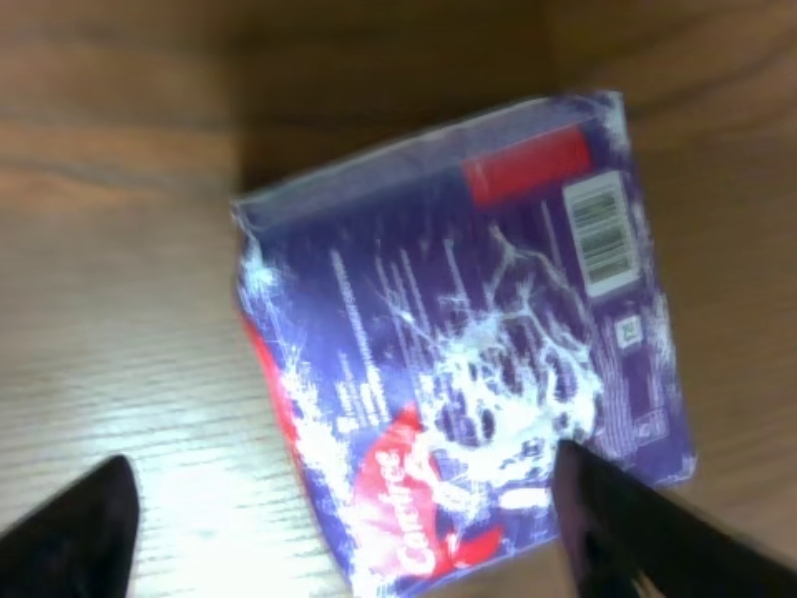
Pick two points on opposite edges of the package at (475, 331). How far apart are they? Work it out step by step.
Actual size: about 13.0 cm
Edge pixels: (409, 140), (547, 540)
Size in pixels = sqrt((547 - 409)^2 + (540 - 140)^2) = 423 px
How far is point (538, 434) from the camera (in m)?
0.155
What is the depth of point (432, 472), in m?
0.154
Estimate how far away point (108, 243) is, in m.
0.186
